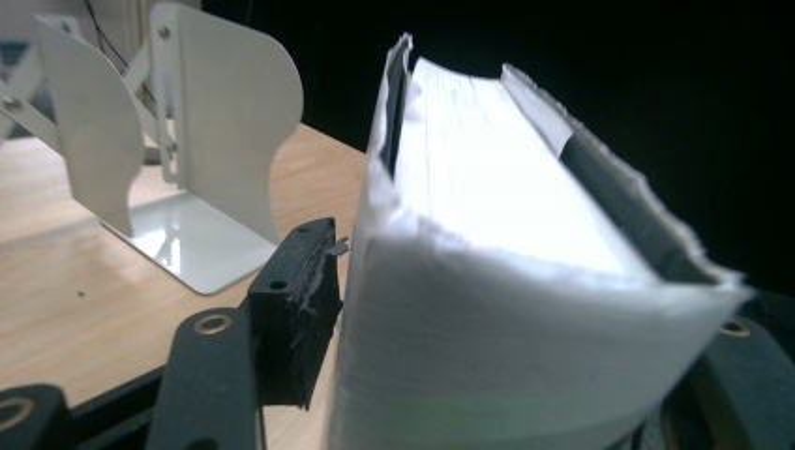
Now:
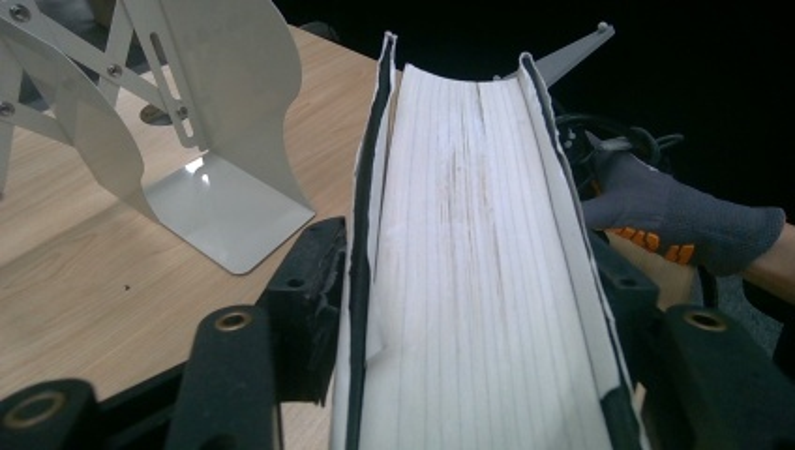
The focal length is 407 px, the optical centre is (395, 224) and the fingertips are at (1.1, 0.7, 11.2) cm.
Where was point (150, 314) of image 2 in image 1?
[103, 320]
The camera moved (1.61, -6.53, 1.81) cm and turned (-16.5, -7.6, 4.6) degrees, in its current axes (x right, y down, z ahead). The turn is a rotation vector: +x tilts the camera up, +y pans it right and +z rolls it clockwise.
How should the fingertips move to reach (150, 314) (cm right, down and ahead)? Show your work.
In image 1: (103, 320)
Lens distortion: small
Corrected for the turn = (103, 320) rotated by (16.5, 7.6, -4.6) degrees = (188, 217)
Disparity in y = 217 - 314 = -97 px
Pixels from centre = 217 - 224 = -7 px
Depth = (focal length * move down - pixels from centre * move ahead) / disparity = (407 * (-6.53) - (-7) * 1.81) / (-97) = (-2657.71 - (-12.67)) / (-97) = -2645.04 / (-97) = 27.3 cm
Right of the camera ≈ -16.6 cm
Down from the camera ≈ 6.1 cm
From the fingertips = (right, down, depth) - fingertips = (-16.6, 6.1, 27.3) - (1.1, 0.7, 11.2) = (-17.7, 5.4, 16.1) cm
Between the fingers? no
